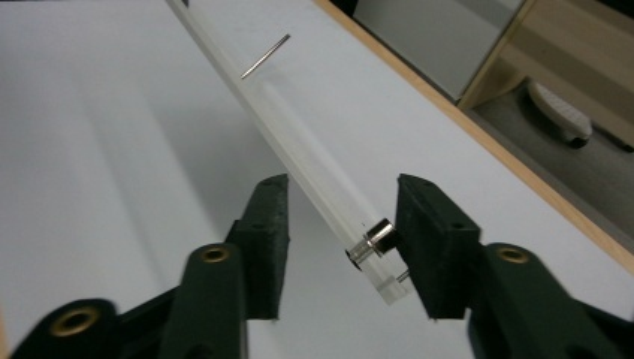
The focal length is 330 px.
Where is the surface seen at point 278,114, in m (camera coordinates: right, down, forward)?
(-0.043, -0.078, 0.385)

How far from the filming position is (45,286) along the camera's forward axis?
0.225 metres

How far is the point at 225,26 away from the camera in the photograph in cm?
48.0

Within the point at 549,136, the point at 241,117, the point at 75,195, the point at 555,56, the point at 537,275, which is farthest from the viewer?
the point at 549,136

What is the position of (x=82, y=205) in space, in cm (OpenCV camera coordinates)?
(-19.3, 2.1, 26.7)

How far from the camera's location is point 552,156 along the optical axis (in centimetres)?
147.0

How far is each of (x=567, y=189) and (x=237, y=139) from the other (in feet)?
4.987

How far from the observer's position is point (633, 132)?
1.069 metres

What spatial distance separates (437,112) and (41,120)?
1.505 feet

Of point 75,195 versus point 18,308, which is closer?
point 18,308

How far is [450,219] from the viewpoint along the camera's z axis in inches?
3.00

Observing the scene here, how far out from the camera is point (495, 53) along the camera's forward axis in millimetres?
1283

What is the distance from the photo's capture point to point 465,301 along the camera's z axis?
7.7 cm

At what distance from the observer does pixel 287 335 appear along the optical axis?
23.7 cm

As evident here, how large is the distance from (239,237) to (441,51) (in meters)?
1.598

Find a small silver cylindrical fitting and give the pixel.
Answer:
(373, 244)

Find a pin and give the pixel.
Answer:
(265,56)

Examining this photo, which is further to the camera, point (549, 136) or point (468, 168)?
point (549, 136)

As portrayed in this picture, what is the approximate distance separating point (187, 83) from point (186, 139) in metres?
0.095

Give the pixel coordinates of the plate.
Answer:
(299, 150)
